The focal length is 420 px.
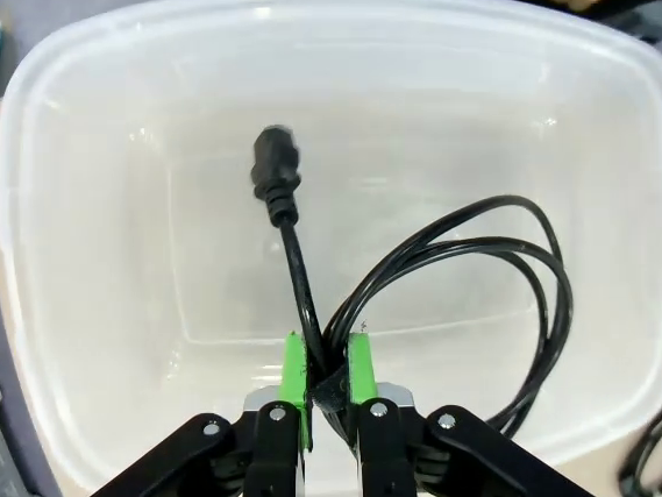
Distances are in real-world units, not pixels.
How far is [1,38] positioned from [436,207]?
1515mm

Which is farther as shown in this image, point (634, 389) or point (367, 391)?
point (634, 389)

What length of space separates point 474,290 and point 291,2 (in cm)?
20.6

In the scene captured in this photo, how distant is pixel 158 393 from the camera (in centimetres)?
23.0

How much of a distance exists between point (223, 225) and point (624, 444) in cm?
42.3

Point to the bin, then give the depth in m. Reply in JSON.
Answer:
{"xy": [28, 199], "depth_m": 0.142}

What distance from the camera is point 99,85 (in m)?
0.164

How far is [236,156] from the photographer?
242 millimetres

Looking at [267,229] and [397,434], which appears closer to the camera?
[397,434]

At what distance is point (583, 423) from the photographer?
181 mm

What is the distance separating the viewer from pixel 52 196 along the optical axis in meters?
0.159

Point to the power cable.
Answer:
[545, 303]

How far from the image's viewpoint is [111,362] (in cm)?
20.0

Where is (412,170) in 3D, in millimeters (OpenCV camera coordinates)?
(50, -48, 254)

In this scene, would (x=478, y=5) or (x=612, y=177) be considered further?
(x=612, y=177)

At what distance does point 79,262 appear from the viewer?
180 millimetres

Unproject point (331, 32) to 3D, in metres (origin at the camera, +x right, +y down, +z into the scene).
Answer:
(0.000, -0.091, 0.161)

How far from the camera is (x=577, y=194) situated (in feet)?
0.821

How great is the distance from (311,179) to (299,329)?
9.2cm
